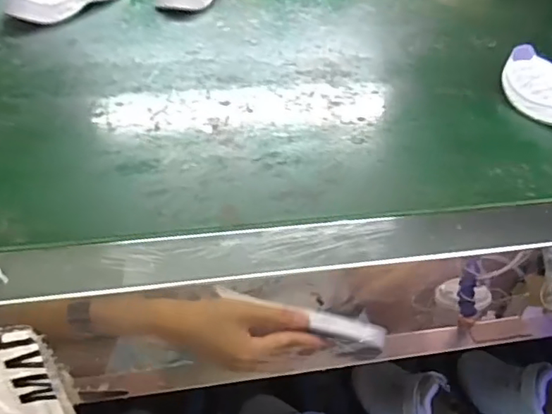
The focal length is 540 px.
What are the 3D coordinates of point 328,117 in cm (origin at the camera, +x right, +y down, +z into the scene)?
(4.7, -7.4, 47.2)

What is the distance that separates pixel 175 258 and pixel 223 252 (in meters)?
0.026

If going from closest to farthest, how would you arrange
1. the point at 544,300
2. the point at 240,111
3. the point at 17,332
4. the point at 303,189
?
the point at 17,332, the point at 303,189, the point at 240,111, the point at 544,300

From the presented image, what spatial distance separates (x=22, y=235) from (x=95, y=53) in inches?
11.76

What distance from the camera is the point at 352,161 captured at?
409 millimetres

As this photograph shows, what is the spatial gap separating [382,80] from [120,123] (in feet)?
0.794

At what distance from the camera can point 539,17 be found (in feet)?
2.337

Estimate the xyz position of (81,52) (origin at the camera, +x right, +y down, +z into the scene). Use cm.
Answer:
(-18.7, -15.0, 60.8)

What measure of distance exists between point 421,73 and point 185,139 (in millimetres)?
252

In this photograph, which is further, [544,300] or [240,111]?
[544,300]

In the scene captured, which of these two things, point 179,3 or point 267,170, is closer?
point 267,170

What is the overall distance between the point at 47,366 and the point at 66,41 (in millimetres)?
426

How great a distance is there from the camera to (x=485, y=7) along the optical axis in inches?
29.87

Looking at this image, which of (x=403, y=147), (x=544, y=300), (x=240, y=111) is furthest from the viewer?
(x=544, y=300)

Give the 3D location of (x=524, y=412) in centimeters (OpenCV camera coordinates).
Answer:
(28.8, 23.8, 56.8)

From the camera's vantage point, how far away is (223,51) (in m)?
0.604

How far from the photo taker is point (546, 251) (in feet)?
2.332

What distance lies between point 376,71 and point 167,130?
0.223 metres

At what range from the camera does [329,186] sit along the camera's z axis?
1.253 ft

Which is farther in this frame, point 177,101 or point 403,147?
point 177,101

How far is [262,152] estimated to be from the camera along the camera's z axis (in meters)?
0.423

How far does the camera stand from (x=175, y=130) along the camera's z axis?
457mm

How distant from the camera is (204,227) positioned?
0.345m
